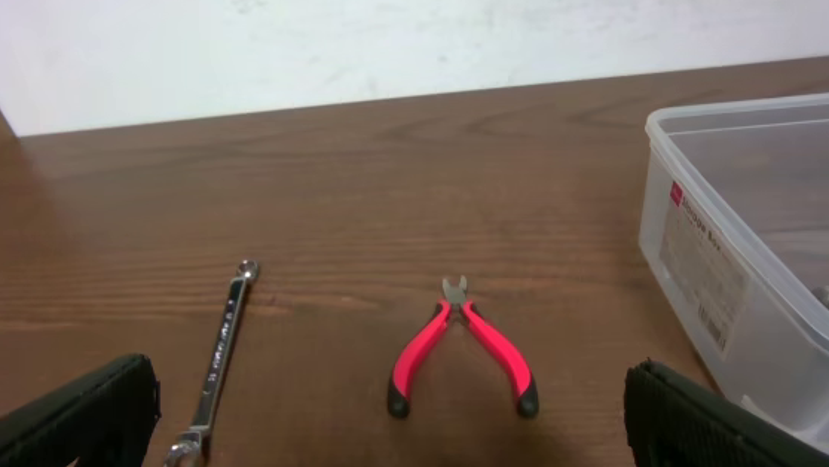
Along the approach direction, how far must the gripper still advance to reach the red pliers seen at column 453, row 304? About 18.3 centimeters.
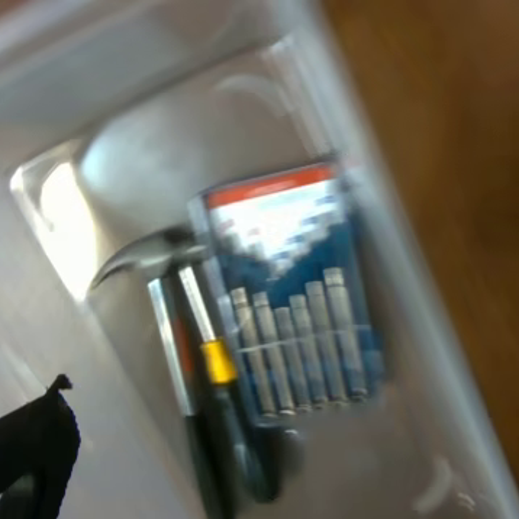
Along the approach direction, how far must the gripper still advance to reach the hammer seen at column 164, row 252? About 16.6 centimeters.
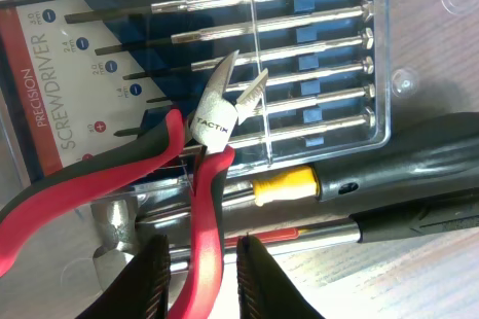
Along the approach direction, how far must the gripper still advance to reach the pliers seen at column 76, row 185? About 1.1 centimeters.
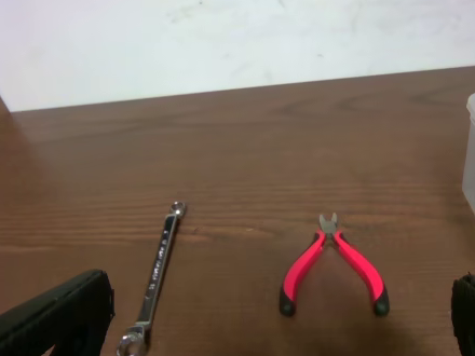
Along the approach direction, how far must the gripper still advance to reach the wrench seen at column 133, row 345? About 9.8 centimeters.
